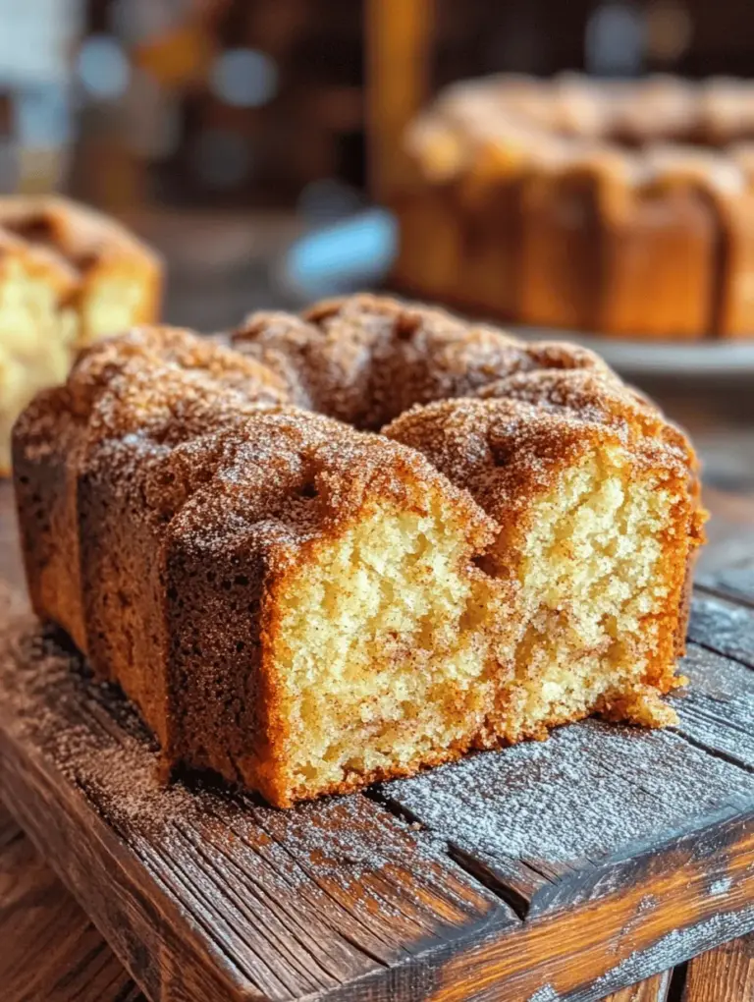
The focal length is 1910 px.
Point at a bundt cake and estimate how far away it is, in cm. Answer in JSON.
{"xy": [359, 541], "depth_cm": 51.7}
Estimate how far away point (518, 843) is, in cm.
50.4
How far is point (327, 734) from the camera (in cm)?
52.4
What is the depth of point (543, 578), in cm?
53.9
